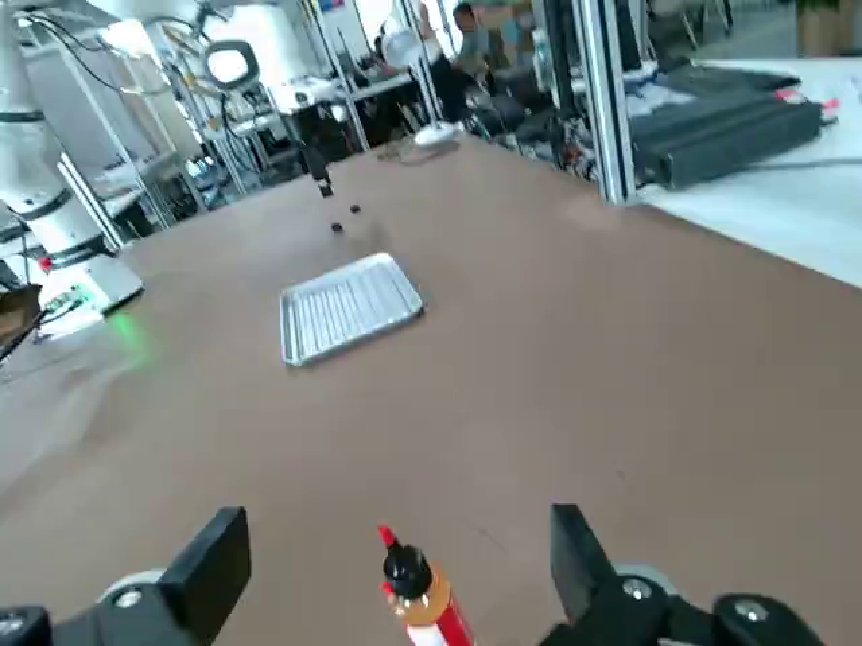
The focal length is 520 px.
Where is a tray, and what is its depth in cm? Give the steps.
Location: (364, 299)
Opposite edges: (282, 332), (409, 280)
Size in pixels = √((409 − 282)² + (332 − 280)²) = 137 px
Actual size ≈ 20.1 cm
Distance = focal length × actual size ÷ size in pixels = 520 × 20.1 ÷ 137 = 76.3 cm
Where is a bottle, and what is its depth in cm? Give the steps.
Location: (418, 591)
Opposite edges: (389, 604), (444, 577)
Size in pixels = √((444 − 389)² + (604 − 577)²) = 61 px
Actual size ≈ 3.2 cm
Distance = focal length × actual size ÷ size in pixels = 520 × 3.2 ÷ 61 = 27.3 cm
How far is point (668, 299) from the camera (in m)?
0.563
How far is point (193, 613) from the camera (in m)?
0.109
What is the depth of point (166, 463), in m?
0.583
